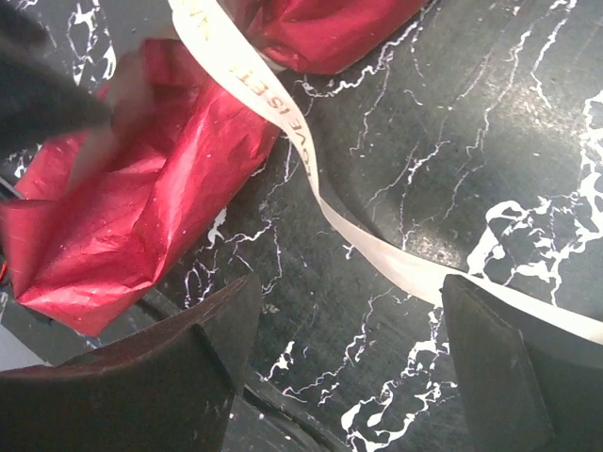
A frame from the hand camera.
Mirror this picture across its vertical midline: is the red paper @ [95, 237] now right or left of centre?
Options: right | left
right
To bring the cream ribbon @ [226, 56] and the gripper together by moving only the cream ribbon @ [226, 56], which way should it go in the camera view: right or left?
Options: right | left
right
